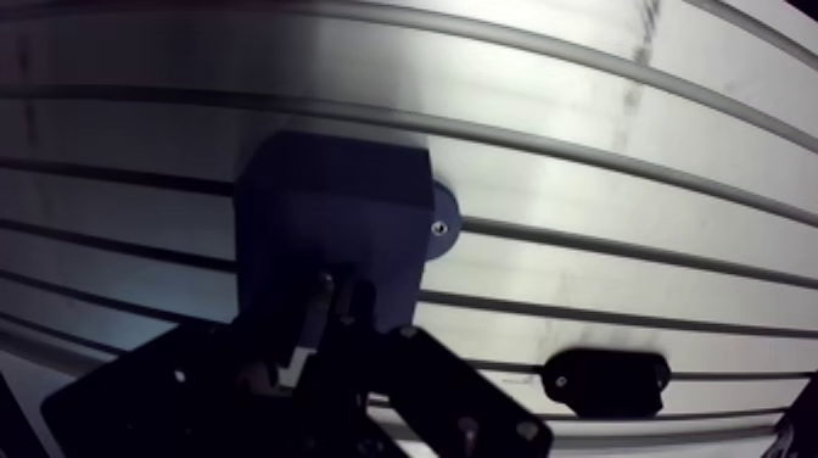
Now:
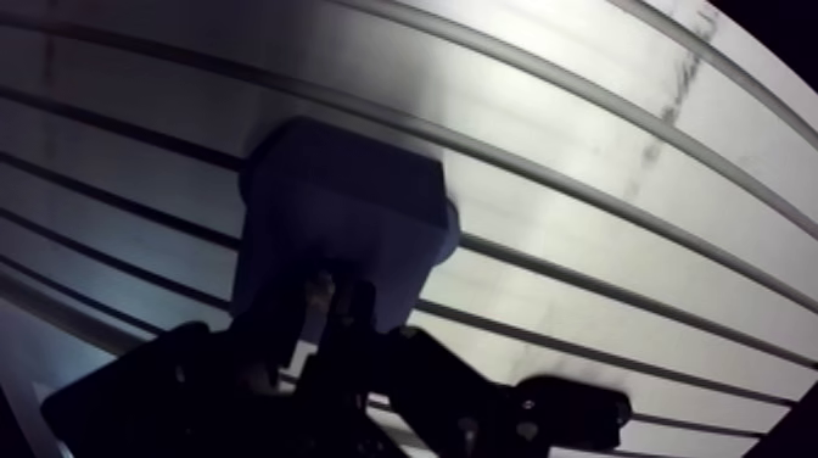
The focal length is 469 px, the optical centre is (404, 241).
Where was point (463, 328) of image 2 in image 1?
[477, 313]
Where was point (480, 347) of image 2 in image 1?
[499, 330]
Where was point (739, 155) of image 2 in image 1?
[724, 83]
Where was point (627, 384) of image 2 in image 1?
[660, 343]
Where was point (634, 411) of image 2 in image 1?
[673, 370]
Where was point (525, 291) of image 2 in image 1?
[533, 265]
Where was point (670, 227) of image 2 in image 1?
[669, 171]
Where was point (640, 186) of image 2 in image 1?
[628, 135]
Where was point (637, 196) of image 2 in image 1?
[627, 145]
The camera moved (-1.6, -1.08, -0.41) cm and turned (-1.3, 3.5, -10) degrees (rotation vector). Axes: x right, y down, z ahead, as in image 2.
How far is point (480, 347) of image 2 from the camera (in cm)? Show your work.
In image 1: (499, 330)
Lens distortion: small
With the camera's turn undone = (499, 330) rotated by (1.3, -3.5, 10) degrees = (454, 331)
Parallax in x = 454 - 480 = -26 px
Pixels from centre = 454 - 404 = 50 px
Depth = (focal length * move right - pixels from centre * move ahead) / parallax = (469 * (-1.6) - 50 * (-0.41)) / (-26) = (-750.4 - (-20.5)) / (-26) = -729.9 / (-26) = 28.1 cm
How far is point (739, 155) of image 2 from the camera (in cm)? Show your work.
In image 1: (724, 83)
Lens distortion: too large to triangulate
Depth by eye: about 21.3 cm
